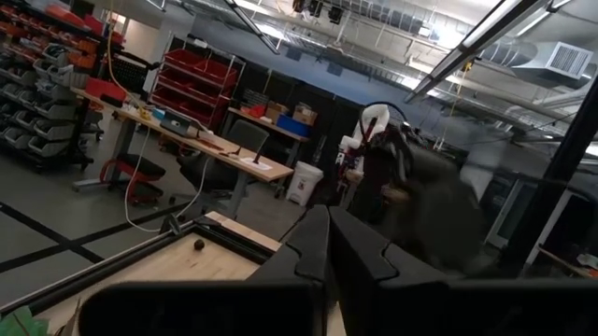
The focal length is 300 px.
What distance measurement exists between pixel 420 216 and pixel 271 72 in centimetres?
513.6

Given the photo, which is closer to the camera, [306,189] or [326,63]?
[306,189]

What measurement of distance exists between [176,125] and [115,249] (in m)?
1.013

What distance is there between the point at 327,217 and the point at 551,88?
14.108 ft

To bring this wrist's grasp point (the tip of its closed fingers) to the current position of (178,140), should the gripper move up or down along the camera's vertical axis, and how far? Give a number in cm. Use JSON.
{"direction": "up", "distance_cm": 25.9}

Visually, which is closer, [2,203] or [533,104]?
[2,203]

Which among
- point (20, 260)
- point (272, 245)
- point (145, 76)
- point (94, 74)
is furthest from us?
point (145, 76)

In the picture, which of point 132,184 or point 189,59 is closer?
point 132,184

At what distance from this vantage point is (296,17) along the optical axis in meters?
4.408

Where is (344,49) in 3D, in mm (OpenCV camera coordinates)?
(670, -1878, 4676)

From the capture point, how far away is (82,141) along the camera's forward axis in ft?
10.729

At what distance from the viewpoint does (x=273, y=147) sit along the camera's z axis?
4.813 metres

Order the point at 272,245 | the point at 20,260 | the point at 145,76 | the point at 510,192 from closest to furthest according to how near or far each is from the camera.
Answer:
the point at 272,245 → the point at 20,260 → the point at 145,76 → the point at 510,192

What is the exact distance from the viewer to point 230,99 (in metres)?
4.962

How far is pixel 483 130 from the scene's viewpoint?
483.7cm

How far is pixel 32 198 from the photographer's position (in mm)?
2296

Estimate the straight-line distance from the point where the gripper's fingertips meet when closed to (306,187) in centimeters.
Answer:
431.1

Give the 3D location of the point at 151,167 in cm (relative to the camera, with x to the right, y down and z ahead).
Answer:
(-148.7, -3.3, 299.9)

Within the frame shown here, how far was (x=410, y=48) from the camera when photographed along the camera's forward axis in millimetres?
4109

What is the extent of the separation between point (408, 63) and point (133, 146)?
3.688 meters

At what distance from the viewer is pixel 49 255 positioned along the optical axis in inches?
71.39

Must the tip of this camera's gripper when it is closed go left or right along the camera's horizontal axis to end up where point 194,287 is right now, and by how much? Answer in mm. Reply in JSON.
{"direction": "left", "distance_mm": 23}

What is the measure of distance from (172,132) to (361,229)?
2572mm

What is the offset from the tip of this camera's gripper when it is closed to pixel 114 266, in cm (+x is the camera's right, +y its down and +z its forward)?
(-35.5, 15.8, 44.5)

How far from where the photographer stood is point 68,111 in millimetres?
2873

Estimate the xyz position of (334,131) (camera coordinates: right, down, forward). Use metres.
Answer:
(0.540, -0.634, 4.833)

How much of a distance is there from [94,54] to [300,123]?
8.801ft
